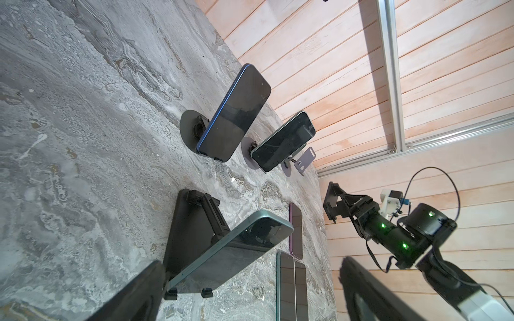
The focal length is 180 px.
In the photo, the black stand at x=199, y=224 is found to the left of the gripper.
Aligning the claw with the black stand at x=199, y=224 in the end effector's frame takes 7.9 centimeters to the left and 10.8 centimeters down.
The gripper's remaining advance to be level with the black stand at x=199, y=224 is 13.9 centimeters.
